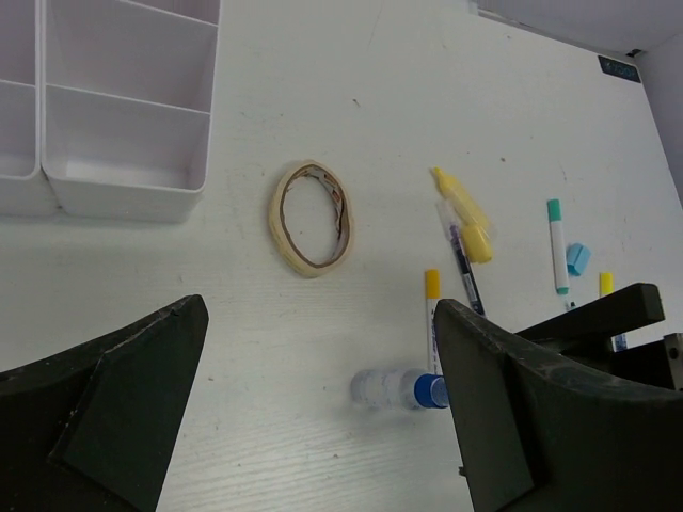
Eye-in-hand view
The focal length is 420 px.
### Need the closer of the spot at pixel (227, 112) and the spot at pixel (66, 30) to the camera.
spot at pixel (66, 30)

### Need the closer of the spot at pixel (380, 163) and the spot at pixel (394, 378) to the camera.
spot at pixel (394, 378)

### Need the closer of the spot at pixel (335, 81) and the spot at pixel (145, 206) to the camera.
spot at pixel (145, 206)

### What depth would a depth sensor at the camera report for the spot at pixel (164, 258) in centimetres? No need to be exact.
33

### What's the spatial distance between the spot at pixel (227, 112) and the spot at pixel (394, 378) in centimetres? No need to be exact.
27

### Please compute the straight-line distance between the spot at pixel (335, 81) and the spot at pixel (380, 163). (in centimetres) No need to be exact.
10

